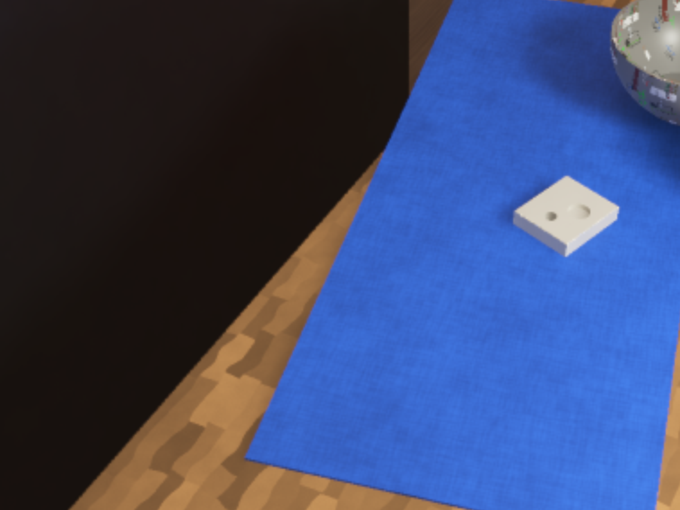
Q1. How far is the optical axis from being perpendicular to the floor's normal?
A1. 43°

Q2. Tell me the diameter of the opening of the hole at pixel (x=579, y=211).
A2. 19 mm

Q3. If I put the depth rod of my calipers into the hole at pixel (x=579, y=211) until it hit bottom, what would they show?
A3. 5 mm

